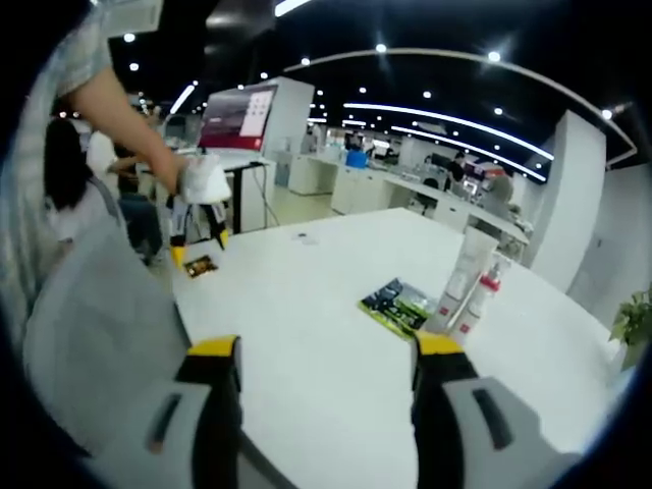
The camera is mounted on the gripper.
If you measured from the camera, would pixel (438, 377) or pixel (297, 152) be closer?
pixel (438, 377)
Roughly how far is pixel (438, 377) from pixel (263, 73) in the actual scene, in millimeters?
5476
Estimate how far from the lens pixel (249, 112) is. In millimeters, please.
532
Check which of pixel (263, 73) and pixel (331, 314) is farther from the camera.
pixel (263, 73)
I'd like the distance from the camera to pixel (271, 133). In millimeters, please.
4065
Along the viewing direction, how far away is pixel (424, 339), in millimeters?
95
